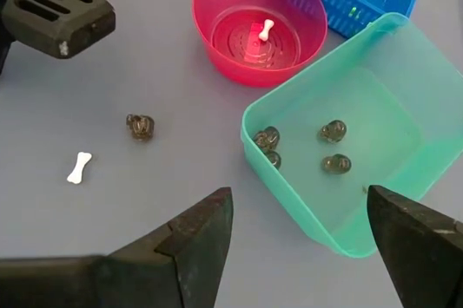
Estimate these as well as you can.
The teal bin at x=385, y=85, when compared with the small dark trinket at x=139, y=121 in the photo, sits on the right.
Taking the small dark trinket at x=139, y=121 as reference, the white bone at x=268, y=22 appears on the right side in the photo.
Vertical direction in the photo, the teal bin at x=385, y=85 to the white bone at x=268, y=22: up.
